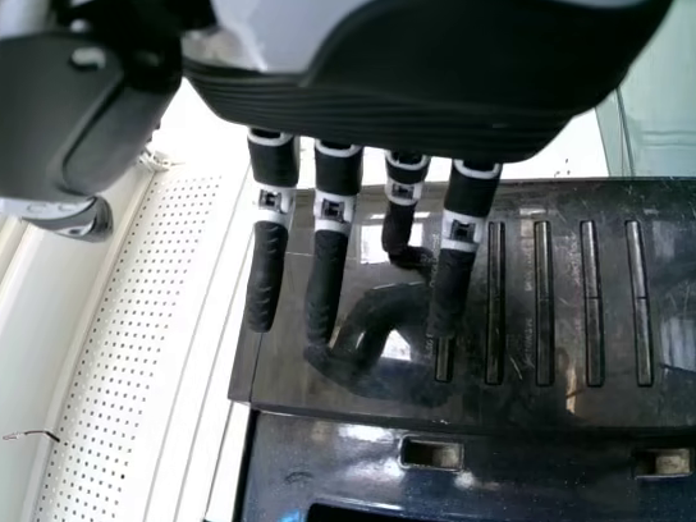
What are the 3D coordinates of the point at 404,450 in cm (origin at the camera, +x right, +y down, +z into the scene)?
(2.3, 7.7, 18.1)

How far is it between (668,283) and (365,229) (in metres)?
0.123

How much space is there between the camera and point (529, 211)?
17.6 cm

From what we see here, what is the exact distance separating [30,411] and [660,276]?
0.961 meters

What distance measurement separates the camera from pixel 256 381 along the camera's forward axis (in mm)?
184

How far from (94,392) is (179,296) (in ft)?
0.839

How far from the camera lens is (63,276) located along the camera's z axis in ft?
2.714

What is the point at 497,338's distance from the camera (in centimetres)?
16.0

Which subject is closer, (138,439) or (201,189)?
(138,439)

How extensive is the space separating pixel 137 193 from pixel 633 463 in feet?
3.696

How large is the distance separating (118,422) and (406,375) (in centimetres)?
77.0

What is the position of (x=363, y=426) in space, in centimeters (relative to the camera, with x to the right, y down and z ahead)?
(0.6, 6.9, 18.9)

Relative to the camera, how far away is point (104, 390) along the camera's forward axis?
79.5cm

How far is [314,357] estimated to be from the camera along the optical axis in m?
0.181

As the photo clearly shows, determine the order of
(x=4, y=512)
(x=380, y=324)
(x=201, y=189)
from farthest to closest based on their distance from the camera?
(x=201, y=189) → (x=4, y=512) → (x=380, y=324)

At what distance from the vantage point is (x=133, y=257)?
37.49 inches

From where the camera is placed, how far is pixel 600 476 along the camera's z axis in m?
0.151

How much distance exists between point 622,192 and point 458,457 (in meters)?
0.124

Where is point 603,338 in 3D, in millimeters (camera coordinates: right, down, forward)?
(87, 27, 145)

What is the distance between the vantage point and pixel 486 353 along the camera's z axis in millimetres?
159

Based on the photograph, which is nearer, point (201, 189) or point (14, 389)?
point (14, 389)

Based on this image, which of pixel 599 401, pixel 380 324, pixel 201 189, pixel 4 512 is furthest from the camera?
pixel 201 189

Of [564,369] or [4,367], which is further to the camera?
[4,367]
